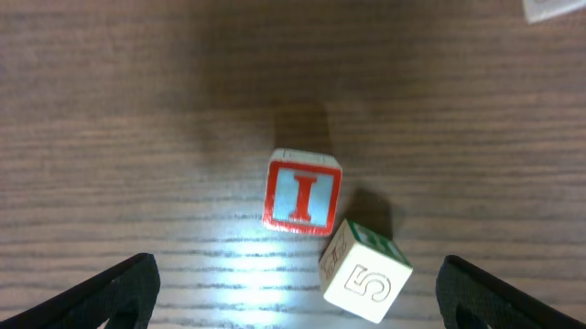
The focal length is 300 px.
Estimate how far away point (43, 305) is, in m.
0.061
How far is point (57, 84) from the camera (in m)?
0.146
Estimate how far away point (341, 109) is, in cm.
14.8
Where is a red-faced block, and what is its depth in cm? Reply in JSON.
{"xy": [304, 182], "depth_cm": 12.1}
